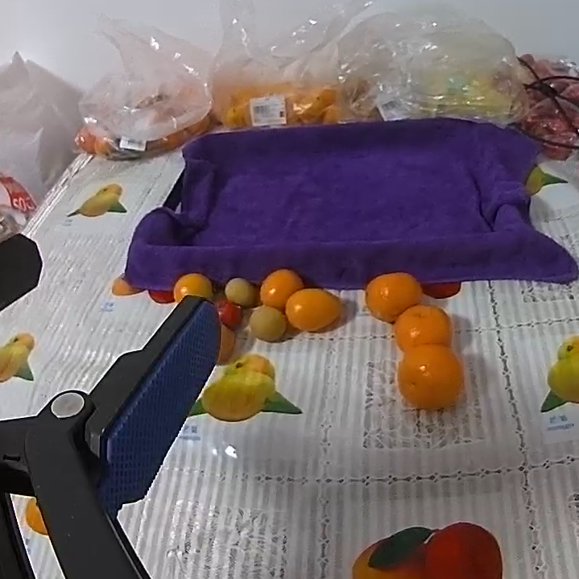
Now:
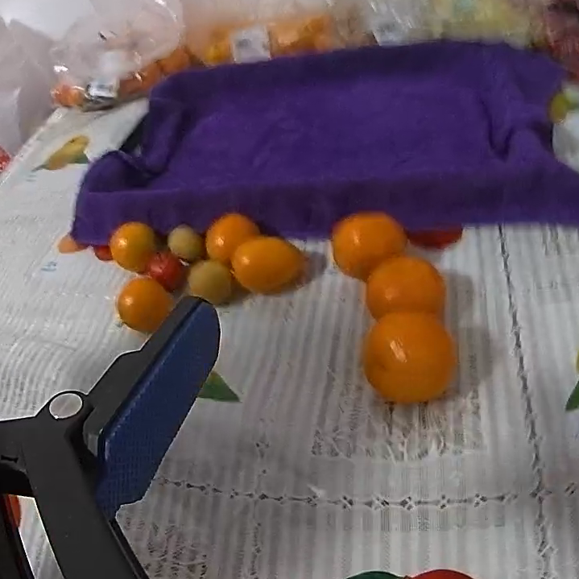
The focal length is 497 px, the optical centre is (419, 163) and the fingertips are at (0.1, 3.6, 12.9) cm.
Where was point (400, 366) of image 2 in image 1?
[426, 381]
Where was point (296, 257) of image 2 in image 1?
[335, 303]
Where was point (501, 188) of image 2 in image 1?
[490, 252]
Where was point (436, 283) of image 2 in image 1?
[446, 323]
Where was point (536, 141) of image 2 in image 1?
[517, 214]
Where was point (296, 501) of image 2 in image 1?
[354, 482]
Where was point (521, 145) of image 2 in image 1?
[505, 217]
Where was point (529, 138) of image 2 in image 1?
[511, 211]
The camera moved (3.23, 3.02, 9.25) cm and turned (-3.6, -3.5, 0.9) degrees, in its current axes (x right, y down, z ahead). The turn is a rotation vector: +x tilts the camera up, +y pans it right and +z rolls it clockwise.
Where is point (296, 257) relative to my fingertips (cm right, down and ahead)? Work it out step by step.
Same point in image 1: (335, 303)
Lens distortion: small
Corrected for the turn = (335, 303) rotated by (3.6, 3.5, -0.9) degrees = (369, 270)
Parallax in x = 369 − 296 = 73 px
Pixels from centre = 369 − 419 = -50 px
Depth = (focal length × move right − pixels from centre × move ahead) / parallax = (497 × 3.23 − (-50) × 9.25) / 73 = (1605.31 − (-462.5)) / 73 = 2067.81 / 73 = 28.3 cm
Right of the camera ≈ -7.3 cm
Down from the camera ≈ 5.5 cm
From the fingertips = (right, down, depth) − fingertips = (-7.3, 5.5, 28.3) − (0.1, 3.6, 12.9) = (-7.4, 1.9, 15.4) cm
Between the fingers? no
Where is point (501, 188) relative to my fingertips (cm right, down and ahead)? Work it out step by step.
Same point in image 1: (490, 252)
Lens distortion: too large to triangulate
Estimated depth ≈ 29.6 cm
Right of the camera = (x − centre x) × depth / focal length = (501 − 419) × 29.6 / 497 = 4.9 cm
Down from the camera = (y − centre y) × depth / focal length = (188 − 163) × 29.6 / 497 = 1.5 cm
From the fingertips = (right, down, depth) − fingertips = (4.9, 1.5, 29.6) − (0.1, 3.6, 12.9) = (4.8, -2.1, 16.7) cm
Between the fingers? no
